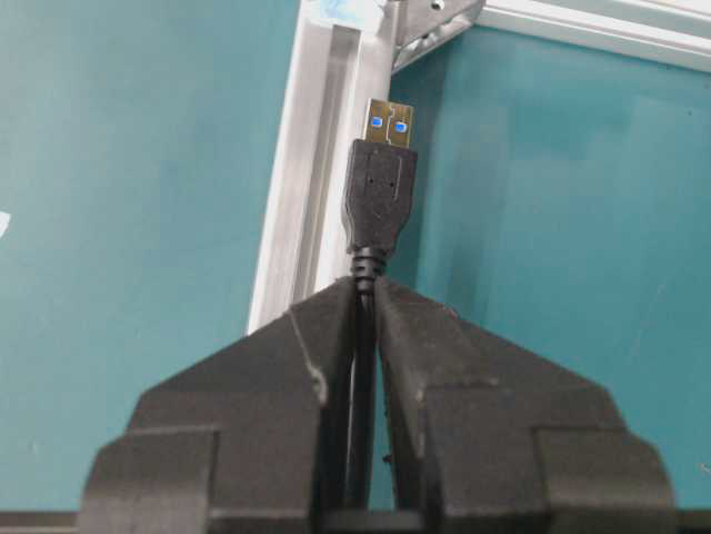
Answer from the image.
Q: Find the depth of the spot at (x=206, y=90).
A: approx. 234 mm
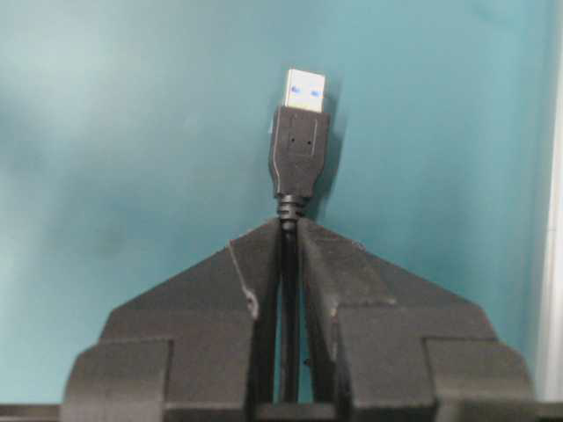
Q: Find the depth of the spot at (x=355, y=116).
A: approx. 168 mm
